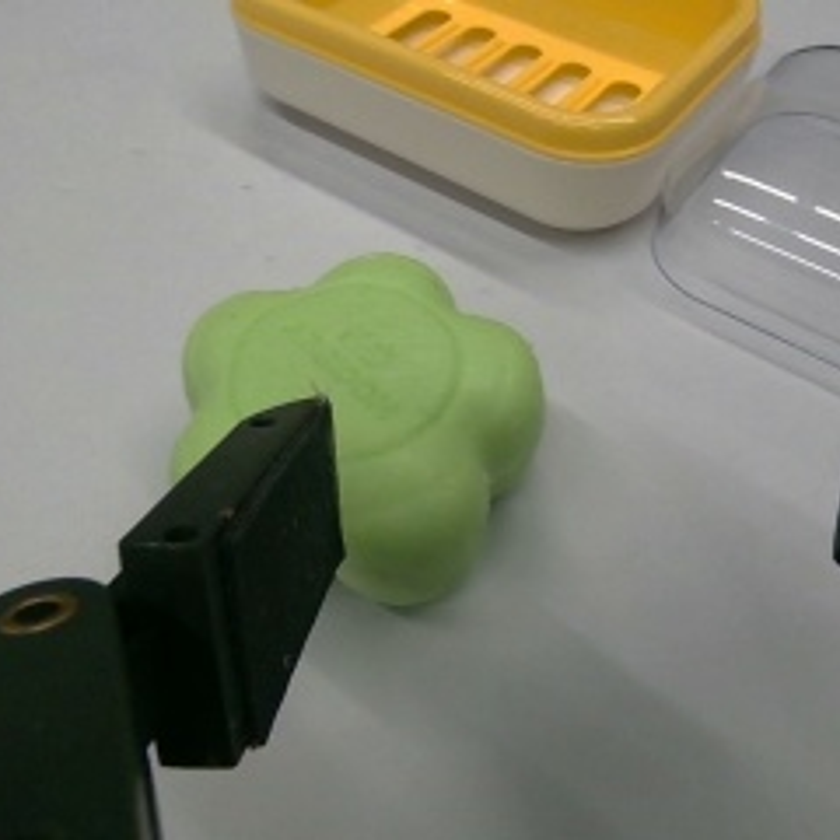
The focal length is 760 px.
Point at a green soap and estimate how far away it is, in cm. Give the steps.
Position in the image: (425, 372)
Edges: (212, 313), (494, 495)
Apparent size = √((494 − 212)² + (495 − 313)²) = 336 px
Real size ≈ 5.9 cm
Distance from the camera = focal length × real size ÷ apparent size = 760 × 5.9 ÷ 336 = 13.3 cm
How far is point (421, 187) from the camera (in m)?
0.208
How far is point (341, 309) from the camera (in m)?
0.133
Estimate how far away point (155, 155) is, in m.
0.212
